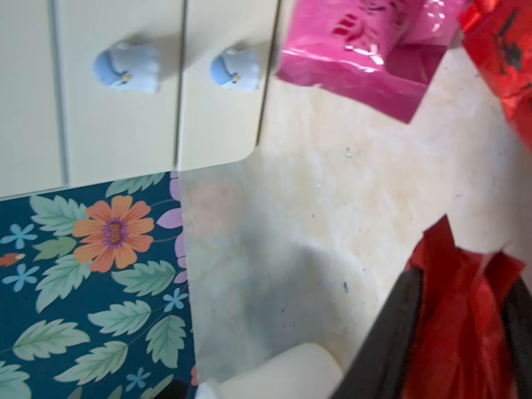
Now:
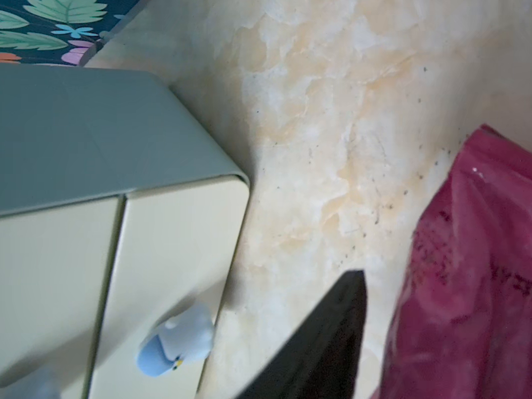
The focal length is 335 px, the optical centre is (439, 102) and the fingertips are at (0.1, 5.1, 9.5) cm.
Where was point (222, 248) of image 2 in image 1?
[266, 13]
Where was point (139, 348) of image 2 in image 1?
[210, 61]
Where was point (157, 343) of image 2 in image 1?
[221, 60]
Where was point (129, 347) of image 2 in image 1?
[204, 60]
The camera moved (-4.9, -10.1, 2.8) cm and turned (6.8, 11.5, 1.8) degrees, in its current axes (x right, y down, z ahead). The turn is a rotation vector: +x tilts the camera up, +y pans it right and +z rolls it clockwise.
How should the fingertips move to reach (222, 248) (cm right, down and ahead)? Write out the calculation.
In image 1: (266, 13)
Lens distortion: small, but non-square pixels can throw off triangulation
Estimated depth ≈ 17.8 cm
Right of the camera ≈ -11.6 cm
Down from the camera ≈ 7.3 cm
Offset = (right, down, depth) - fingertips = (-11.6, 7.3, 17.8) - (0.1, 5.1, 9.5) = (-11.7, 2.2, 8.3) cm
Between the fingers? no
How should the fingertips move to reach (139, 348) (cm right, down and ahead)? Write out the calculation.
In image 1: (210, 61)
Lens distortion: small, but non-square pixels can throw off triangulation
Estimated depth ≈ 15.6 cm
Right of the camera ≈ -14.1 cm
Down from the camera ≈ 10.7 cm
Offset = (right, down, depth) - fingertips = (-14.1, 10.7, 15.6) - (0.1, 5.1, 9.5) = (-14.2, 5.6, 6.1) cm
Between the fingers? no
